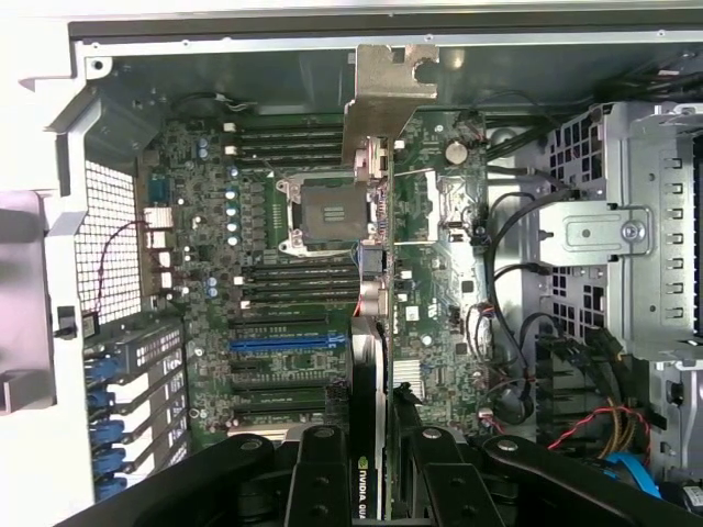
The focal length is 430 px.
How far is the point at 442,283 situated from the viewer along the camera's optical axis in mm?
401

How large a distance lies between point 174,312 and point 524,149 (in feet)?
1.193

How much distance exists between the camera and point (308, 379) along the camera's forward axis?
15.77 inches

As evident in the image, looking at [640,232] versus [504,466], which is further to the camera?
[640,232]

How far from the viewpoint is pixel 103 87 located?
25.6 cm

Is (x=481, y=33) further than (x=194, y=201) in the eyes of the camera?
No

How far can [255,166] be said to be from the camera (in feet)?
1.277

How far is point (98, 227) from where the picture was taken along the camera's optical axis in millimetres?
279

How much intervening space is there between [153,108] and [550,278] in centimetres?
37.7

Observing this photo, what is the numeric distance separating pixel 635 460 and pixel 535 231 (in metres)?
0.166

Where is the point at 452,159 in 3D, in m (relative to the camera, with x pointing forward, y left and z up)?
(0.391, -0.092, 0.099)

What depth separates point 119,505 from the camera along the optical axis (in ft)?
0.262

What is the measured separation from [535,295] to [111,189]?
0.378m

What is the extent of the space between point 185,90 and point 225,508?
307 millimetres

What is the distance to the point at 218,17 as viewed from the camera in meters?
0.240

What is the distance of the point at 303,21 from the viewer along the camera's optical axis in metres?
0.240

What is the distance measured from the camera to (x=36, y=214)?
0.402m

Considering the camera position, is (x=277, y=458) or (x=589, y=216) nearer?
(x=277, y=458)

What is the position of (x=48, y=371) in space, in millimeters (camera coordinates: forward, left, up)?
(410, 289, -99)

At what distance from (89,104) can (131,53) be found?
42 mm

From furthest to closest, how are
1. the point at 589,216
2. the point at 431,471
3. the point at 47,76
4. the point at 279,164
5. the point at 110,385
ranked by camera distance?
the point at 279,164
the point at 589,216
the point at 110,385
the point at 47,76
the point at 431,471

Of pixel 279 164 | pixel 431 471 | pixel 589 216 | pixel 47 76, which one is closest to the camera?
pixel 431 471

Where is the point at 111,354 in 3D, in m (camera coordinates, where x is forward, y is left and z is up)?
(0.286, 0.159, -0.057)
